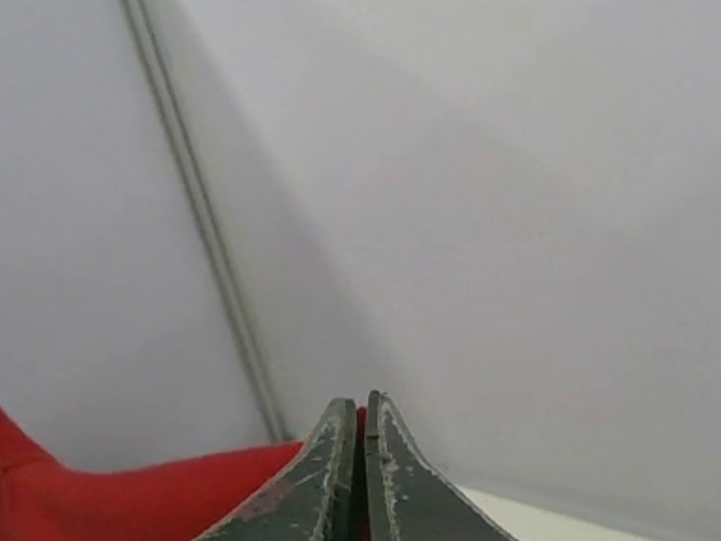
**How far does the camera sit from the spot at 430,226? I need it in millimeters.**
896

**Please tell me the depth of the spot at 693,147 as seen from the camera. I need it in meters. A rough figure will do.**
0.67

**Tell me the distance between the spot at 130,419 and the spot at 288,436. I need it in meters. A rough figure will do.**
0.31

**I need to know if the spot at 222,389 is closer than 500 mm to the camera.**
No.

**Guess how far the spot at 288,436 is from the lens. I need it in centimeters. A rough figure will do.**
129

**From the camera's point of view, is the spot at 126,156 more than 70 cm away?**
Yes.

